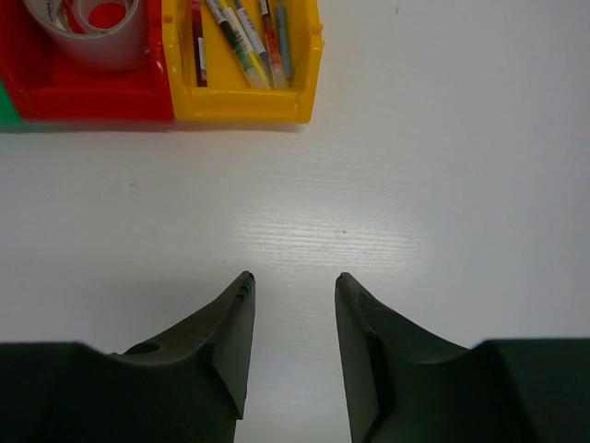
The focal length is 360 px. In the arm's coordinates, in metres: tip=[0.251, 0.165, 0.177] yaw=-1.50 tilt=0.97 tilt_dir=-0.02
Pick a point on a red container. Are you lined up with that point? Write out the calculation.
Red container: pixel (48, 87)
Going straight down, the gripper lands at: (270, 275)
Offset right in the image ≈ -0.174 m
Offset up in the image ≈ 0.145 m
Image right, in the arm's axes = (cos(yaw), sin(yaw)) = (cos(-1.50), sin(-1.50)) = (0.071, -0.997)
Image up, in the arm's axes = (-sin(yaw), cos(yaw)) = (0.997, 0.071)
Move = offset right × image right + offset up × image up = -0.174 × (0.071, -0.997) + 0.145 × (0.997, 0.071) = (0.132, 0.184) m
New position = tip + move = (0.251, 0.165) + (0.132, 0.184) = (0.383, 0.349) m
Distance to move = √(0.132² + 0.184²) = 0.226 m
Lined up (within 0.02 m)? 0.226 ≥ 0.02, so no
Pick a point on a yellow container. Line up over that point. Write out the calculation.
Yellow container: pixel (228, 99)
Going straight down, the gripper lands at: (270, 275)
Offset right in the image ≈ -0.039 m
Offset up in the image ≈ 0.146 m
Image right, in the arm's axes = (cos(yaw), sin(yaw)) = (cos(-1.50), sin(-1.50)) = (0.071, -0.997)
Image up, in the arm's axes = (-sin(yaw), cos(yaw)) = (0.997, 0.071)
Move = offset right × image right + offset up × image up = -0.039 × (0.071, -0.997) + 0.146 × (0.997, 0.071) = (0.143, 0.049) m
New position = tip + move = (0.251, 0.165) + (0.143, 0.049) = (0.394, 0.214) m
Distance to move = √(0.143² + 0.049²) = 0.151 m
Lined up already (within 0.02 m)? 0.151 ≥ 0.02, so no
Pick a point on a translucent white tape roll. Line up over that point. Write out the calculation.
Translucent white tape roll: pixel (117, 48)
Going straight down, the gripper lands at: (270, 275)
Offset right in the image ≈ -0.125 m
Offset up in the image ≈ 0.179 m
Image right, in the arm's axes = (cos(yaw), sin(yaw)) = (cos(-1.50), sin(-1.50)) = (0.071, -0.997)
Image up, in the arm's axes = (-sin(yaw), cos(yaw)) = (0.997, 0.071)
Move = offset right × image right + offset up × image up = -0.125 × (0.071, -0.997) + 0.179 × (0.997, 0.071) = (0.170, 0.137) m
New position = tip + move = (0.251, 0.165) + (0.170, 0.137) = (0.421, 0.302) m
Distance to move = √(0.170² + 0.137²) = 0.218 m
Lined up already (within 0.02 m)? 0.218 ≥ 0.02, so no
